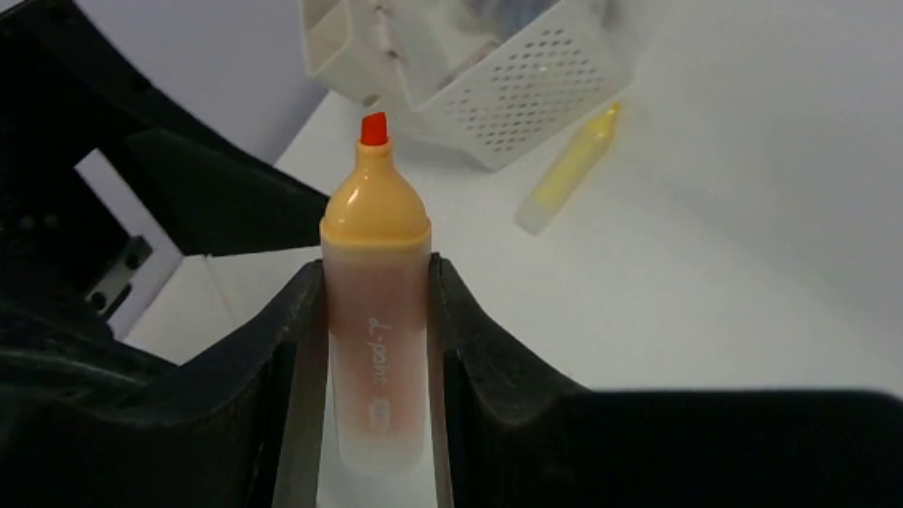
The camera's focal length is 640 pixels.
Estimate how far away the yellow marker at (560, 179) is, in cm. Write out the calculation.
Real size ≈ 10.3 cm
Endpoints: (523, 227), (619, 107)
Apparent size = sqrt((619 - 523)^2 + (227 - 107)^2) = 154 px
Depth = focal length * real size / apparent size = 640 * 10.3 / 154 = 42.8 cm
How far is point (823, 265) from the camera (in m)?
0.320
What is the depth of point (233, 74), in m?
0.609
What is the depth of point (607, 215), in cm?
40.6
